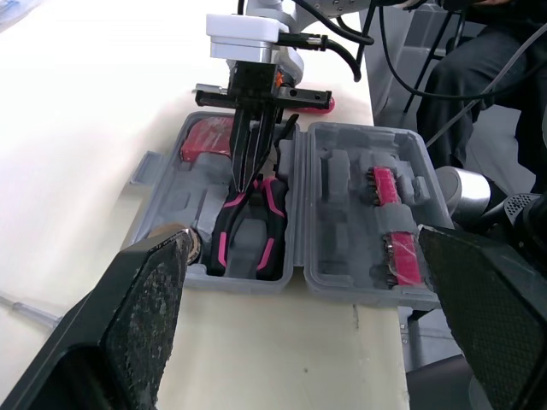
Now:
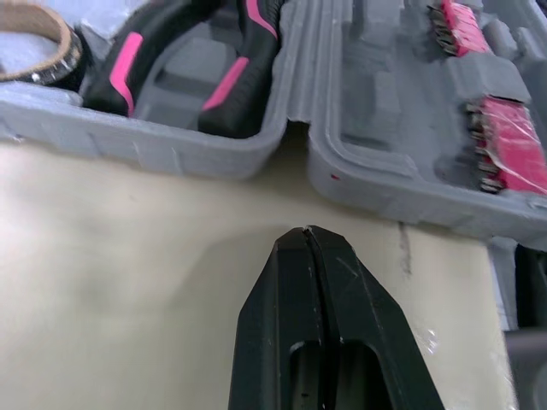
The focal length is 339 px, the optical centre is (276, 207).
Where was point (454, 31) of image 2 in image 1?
[377, 190]
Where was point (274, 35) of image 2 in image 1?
[283, 216]
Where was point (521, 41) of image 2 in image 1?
[418, 187]
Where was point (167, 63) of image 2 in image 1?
[234, 236]
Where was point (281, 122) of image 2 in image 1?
[291, 268]
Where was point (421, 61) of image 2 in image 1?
[365, 205]
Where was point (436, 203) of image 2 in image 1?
[363, 296]
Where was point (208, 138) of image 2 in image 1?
[262, 282]
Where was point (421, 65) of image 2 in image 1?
[363, 211]
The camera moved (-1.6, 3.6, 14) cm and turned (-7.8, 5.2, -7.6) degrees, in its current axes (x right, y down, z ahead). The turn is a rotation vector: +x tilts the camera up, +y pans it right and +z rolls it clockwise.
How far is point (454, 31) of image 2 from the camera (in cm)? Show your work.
Match in image 1: (377, 190)
Lens distortion: small
Corrected for the turn = (377, 190) rotated by (7.8, -5.2, 7.6) degrees = (350, 156)
Shift in y = 156 - 31 = 125 px
Pixels from centre = 156 - 207 = -51 px
Depth = (focal length * move down - pixels from centre * move ahead) / shift = (339 * 3.6 - (-51) * 14) / 125 = (1220.4 - (-714)) / 125 = 1934.4 / 125 = 15.5 cm
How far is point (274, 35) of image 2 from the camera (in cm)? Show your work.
Match in image 1: (283, 216)
Lens distortion: small
Corrected for the turn = (283, 216) rotated by (7.8, -5.2, 7.6) degrees = (254, 169)
Shift in y = 169 - 35 = 134 px
Pixels from centre = 169 - 207 = -38 px
Depth = (focal length * move down - pixels from centre * move ahead) / shift = (339 * 3.6 - (-38) * 14) / 134 = (1220.4 - (-532)) / 134 = 1752.4 / 134 = 13.1 cm
